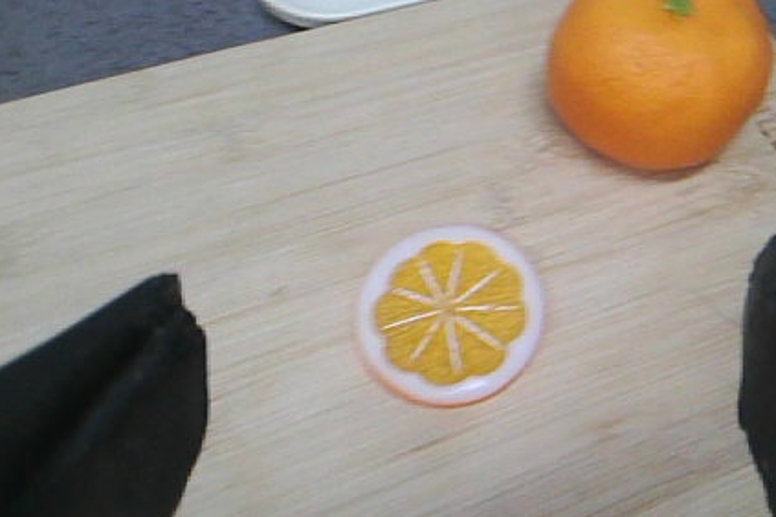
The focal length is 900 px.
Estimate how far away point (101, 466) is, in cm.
8.4
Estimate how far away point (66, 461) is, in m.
0.079
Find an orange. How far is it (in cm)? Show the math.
Pixel: (661, 59)
Endpoints: (547, 64), (771, 64)
Size in the image = 771 − 547 = 224 px
Real size ≈ 7.2 cm
Depth = focal length × real size / size in the image = 900 × 7.2 / 224 = 28.9 cm
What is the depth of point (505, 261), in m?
0.283
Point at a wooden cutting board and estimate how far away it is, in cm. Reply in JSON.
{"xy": [591, 495], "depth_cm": 24.5}
